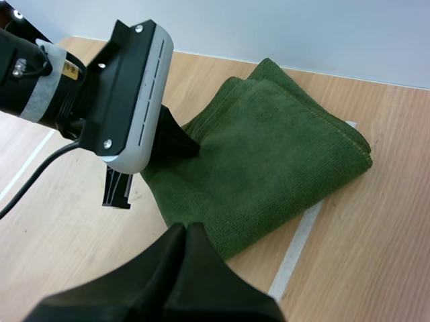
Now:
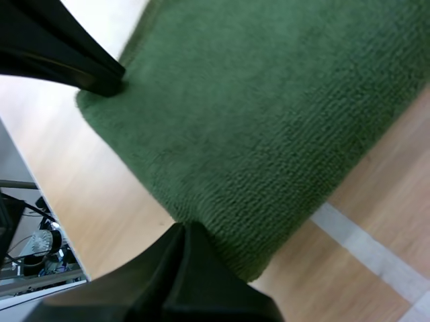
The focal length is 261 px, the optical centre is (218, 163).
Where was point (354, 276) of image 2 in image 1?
out of view
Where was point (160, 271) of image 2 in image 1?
on the gripper
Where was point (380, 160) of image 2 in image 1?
hidden
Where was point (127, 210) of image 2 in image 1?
out of view
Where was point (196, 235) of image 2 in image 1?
on the gripper
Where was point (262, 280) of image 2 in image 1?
out of view
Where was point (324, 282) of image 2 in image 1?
out of view
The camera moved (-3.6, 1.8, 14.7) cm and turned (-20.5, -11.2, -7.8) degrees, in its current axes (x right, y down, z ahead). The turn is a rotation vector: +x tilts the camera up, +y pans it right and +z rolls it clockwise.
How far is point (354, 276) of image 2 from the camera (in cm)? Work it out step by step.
Same point in image 1: out of view, so can't triangulate
Depth ≈ 12.3 cm
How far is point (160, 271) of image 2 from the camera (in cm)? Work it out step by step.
Same point in image 1: it moves with the camera, so can't triangulate
Depth ≈ 7.1 cm
